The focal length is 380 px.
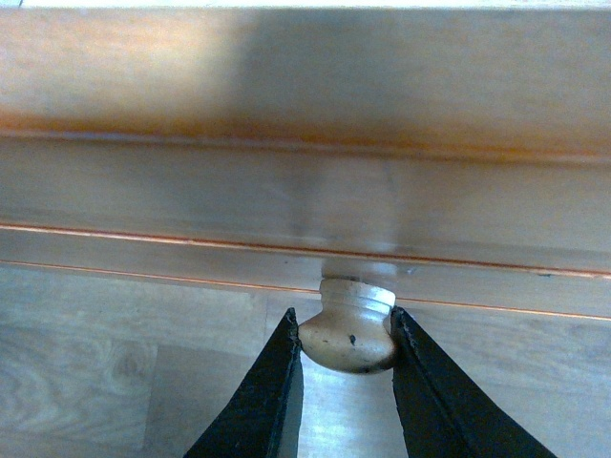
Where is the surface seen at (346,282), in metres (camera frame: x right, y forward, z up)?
(0.009, 0.088, -0.011)

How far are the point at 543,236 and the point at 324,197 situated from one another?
37 millimetres

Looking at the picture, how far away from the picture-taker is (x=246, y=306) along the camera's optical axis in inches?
17.21

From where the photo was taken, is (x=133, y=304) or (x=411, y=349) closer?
(x=411, y=349)

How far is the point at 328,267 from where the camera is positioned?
0.089 m

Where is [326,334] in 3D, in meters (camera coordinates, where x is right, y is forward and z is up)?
(0.004, 0.083, -0.022)

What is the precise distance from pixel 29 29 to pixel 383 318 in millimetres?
78

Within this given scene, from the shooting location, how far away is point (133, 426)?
419 millimetres

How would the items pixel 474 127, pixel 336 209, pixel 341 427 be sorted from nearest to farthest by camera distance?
pixel 474 127 → pixel 336 209 → pixel 341 427

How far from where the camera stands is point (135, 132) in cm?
4.9

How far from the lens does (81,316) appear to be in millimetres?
455

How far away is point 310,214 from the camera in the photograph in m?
0.065

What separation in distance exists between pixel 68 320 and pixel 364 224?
0.502 m

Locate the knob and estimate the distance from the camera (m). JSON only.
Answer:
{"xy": [352, 307], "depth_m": 0.085}

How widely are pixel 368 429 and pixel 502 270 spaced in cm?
37.2

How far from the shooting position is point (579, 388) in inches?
15.10

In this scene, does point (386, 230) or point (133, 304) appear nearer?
point (386, 230)

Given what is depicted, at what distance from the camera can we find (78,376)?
44.0cm
